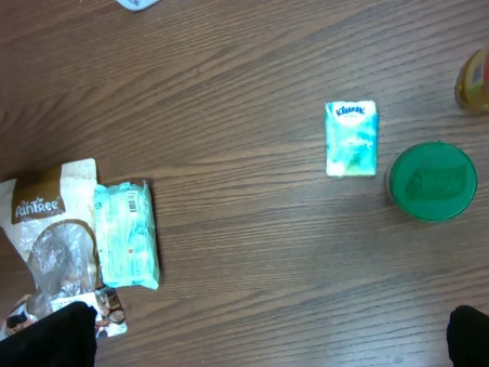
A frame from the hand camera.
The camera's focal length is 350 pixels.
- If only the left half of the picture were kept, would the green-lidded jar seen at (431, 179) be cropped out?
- Yes
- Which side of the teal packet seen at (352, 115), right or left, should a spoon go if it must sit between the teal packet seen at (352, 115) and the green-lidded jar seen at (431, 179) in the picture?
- Right
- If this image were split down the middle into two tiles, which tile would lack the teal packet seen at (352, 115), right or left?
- Left
